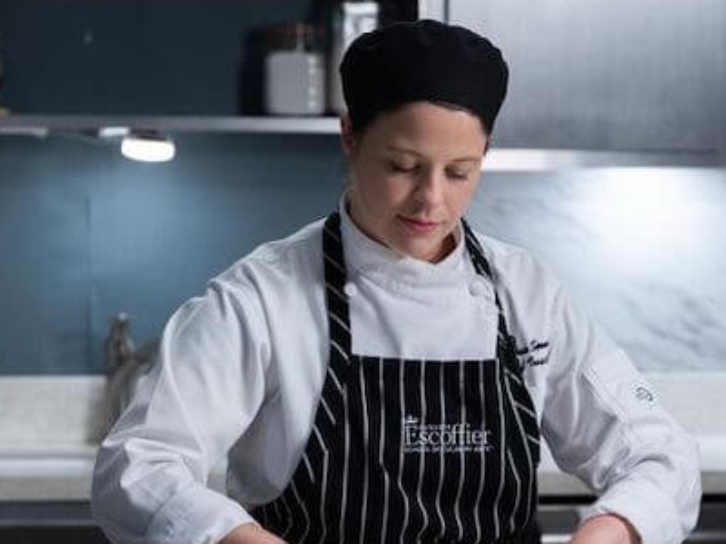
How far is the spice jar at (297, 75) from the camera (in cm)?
430.9
